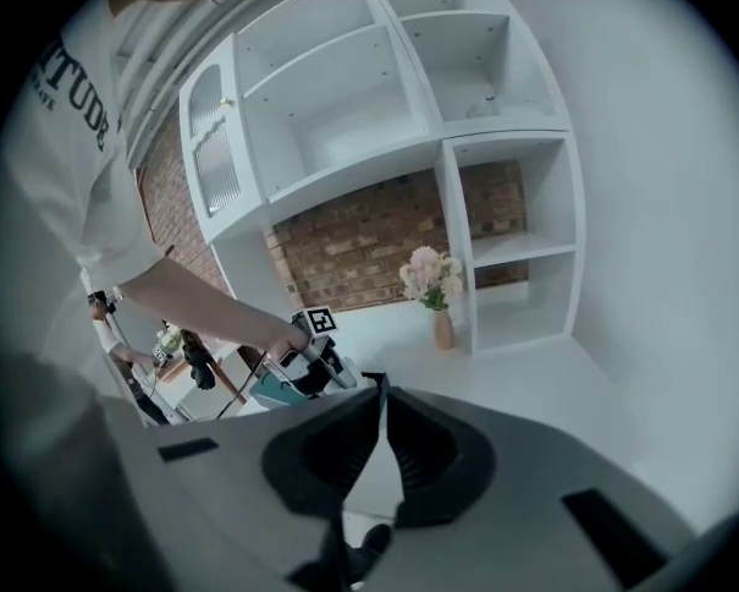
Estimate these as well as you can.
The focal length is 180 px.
Query: Which is closest to the camera between point [337, 328] and point [426, 208]?
Result: Closer: point [337, 328]
Query: Determine whether point [351, 163] is positioned farther from the camera than point [293, 390].
Result: No.
Query: camera to point [406, 383] distance pls
I need it in centimeters.
Result: Its depth is about 43.9 cm.
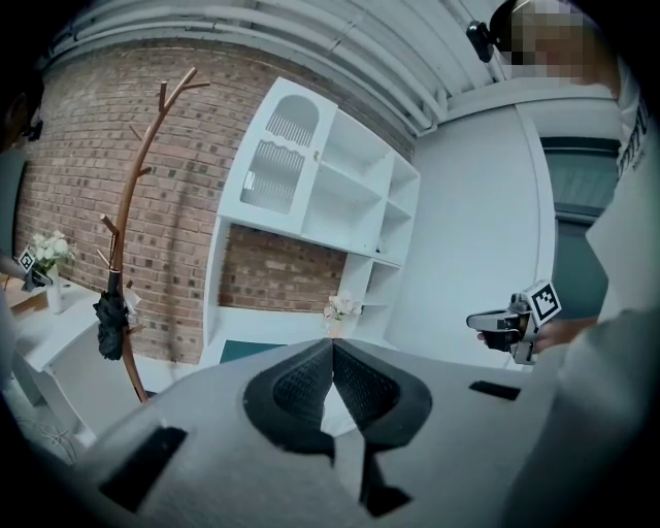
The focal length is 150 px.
Query: Which is closest to the camera between point [351, 292] and point [250, 173]?
Result: Closer: point [250, 173]
Query: Determine whether point [264, 186] is positioned farther from the camera than point [343, 311].
Result: No.
Query: camera to point [192, 272] distance pls
I need it in centimeters.
Result: Its depth is about 65.0 cm.
